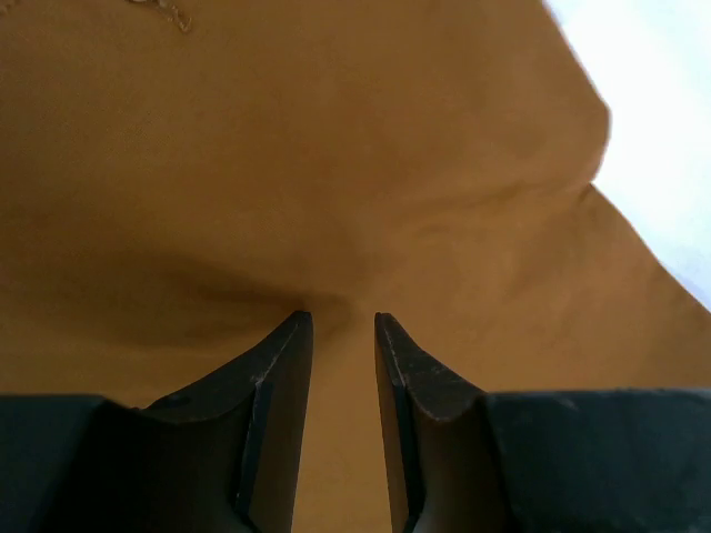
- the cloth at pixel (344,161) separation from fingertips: 5.5cm
